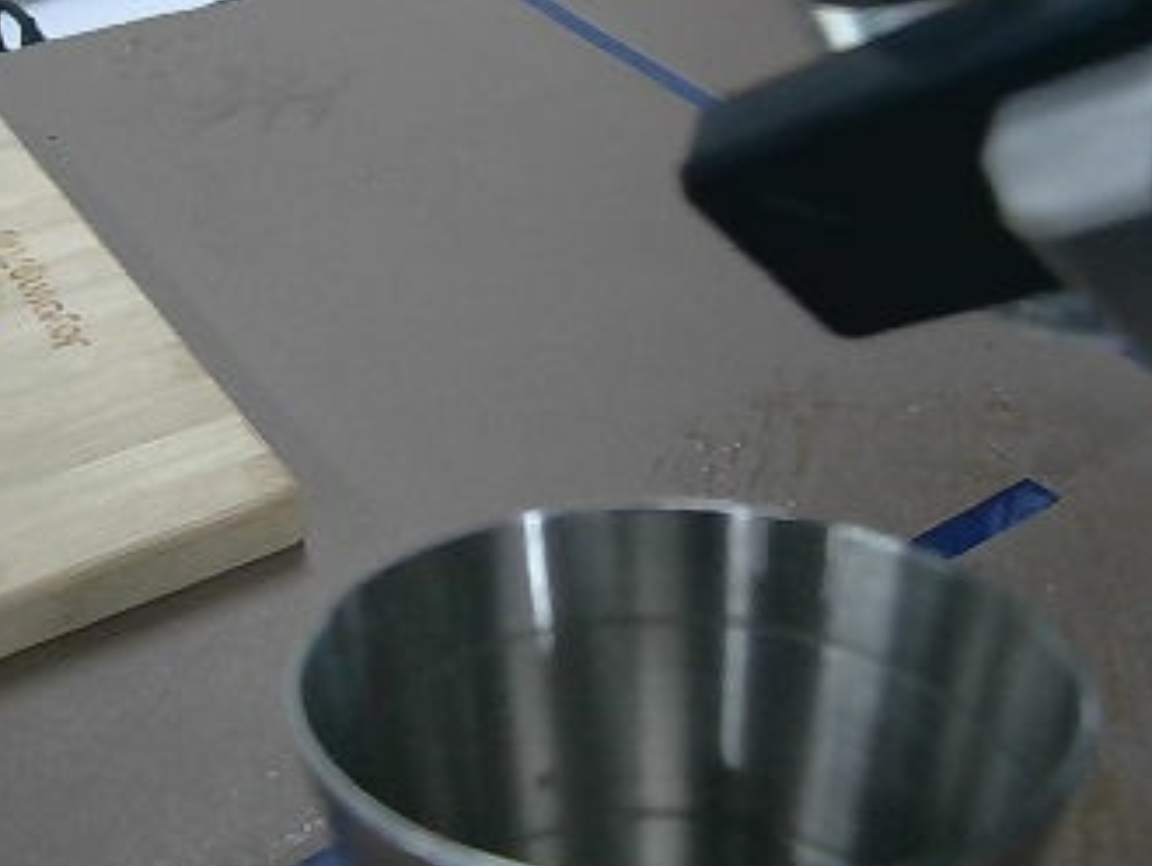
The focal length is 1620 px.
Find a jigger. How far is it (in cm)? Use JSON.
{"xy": [699, 783], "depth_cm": 14.1}
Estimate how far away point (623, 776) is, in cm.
14.0
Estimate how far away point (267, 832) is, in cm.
32.1
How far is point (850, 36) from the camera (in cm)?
10.9
